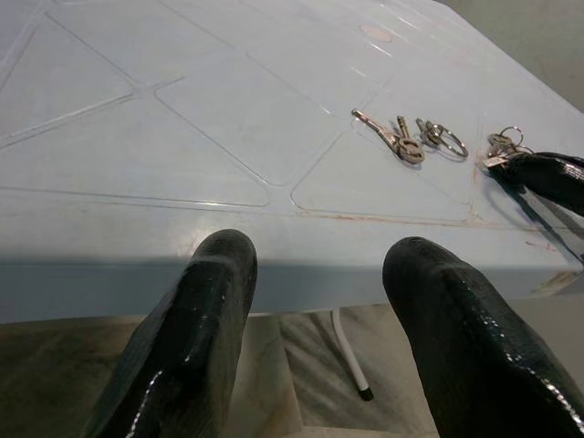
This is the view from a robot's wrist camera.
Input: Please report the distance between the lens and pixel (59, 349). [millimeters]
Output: 829 millimeters
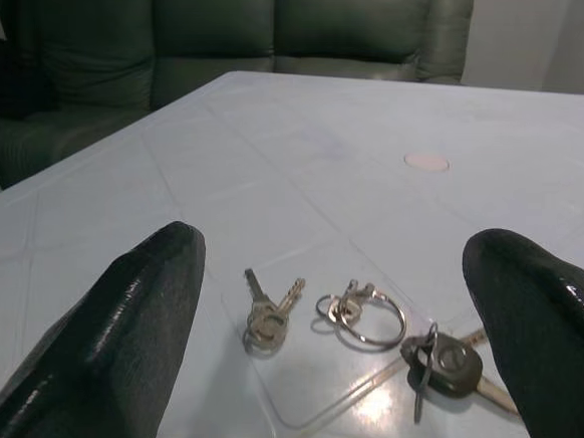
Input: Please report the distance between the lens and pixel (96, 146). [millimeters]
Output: 474 millimeters
